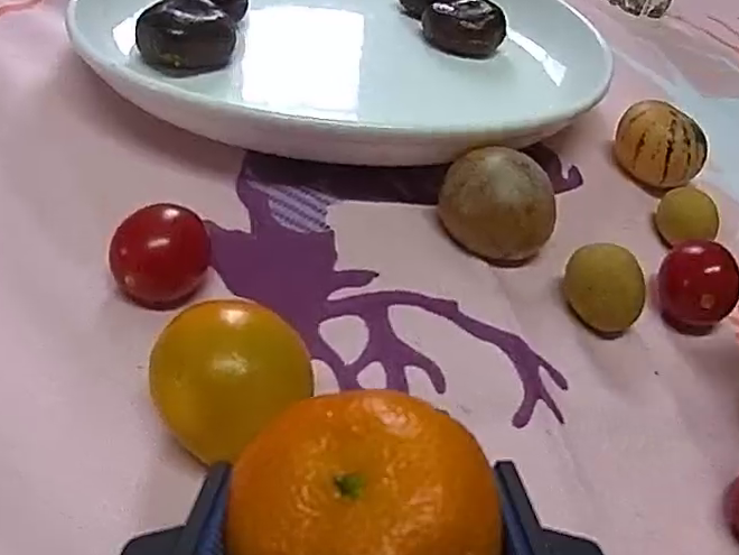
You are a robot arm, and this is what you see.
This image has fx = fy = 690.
(1) Suppose the lens is sharp at the distance of the big yellow tomato at [225, 366]. Is the round brown fruit at [499, 209] blurry from being in front of the focus or behind the focus?
Solution: behind the focus
(2) To increase the gap between the big yellow tomato at [225, 366] and the round brown fruit at [499, 209] by moving only the big yellow tomato at [225, 366], do I sweep it right or left in the image?
Solution: left
(3) Shove the round brown fruit at [499, 209] away from the big yellow tomato at [225, 366]: does it go left or right in this picture?
Solution: right
(4) Which of the round brown fruit at [499, 209] or the big yellow tomato at [225, 366] would a ball rolled straight from the camera at constant speed hit first, if aimed at each in turn?
Solution: the big yellow tomato
